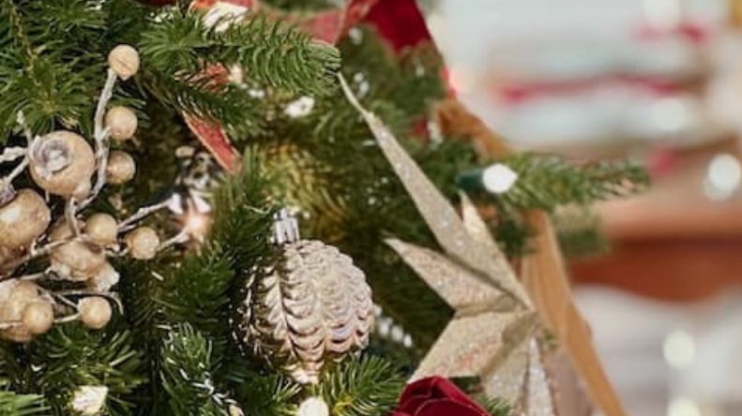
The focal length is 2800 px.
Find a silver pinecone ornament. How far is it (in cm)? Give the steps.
Pixel: (307, 305)
Edges: (289, 216), (309, 382)
Apparent size = √((309 − 289)² + (382 − 216)²) = 167 px
Real size ≈ 7.7 cm
Depth = focal length × real size ÷ apparent size = 2800 × 7.7 ÷ 167 = 129.1 cm
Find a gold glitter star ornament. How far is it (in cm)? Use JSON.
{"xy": [473, 294], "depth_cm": 142.8}
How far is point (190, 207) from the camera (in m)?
1.426
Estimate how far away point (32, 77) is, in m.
1.240
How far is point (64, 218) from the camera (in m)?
1.284
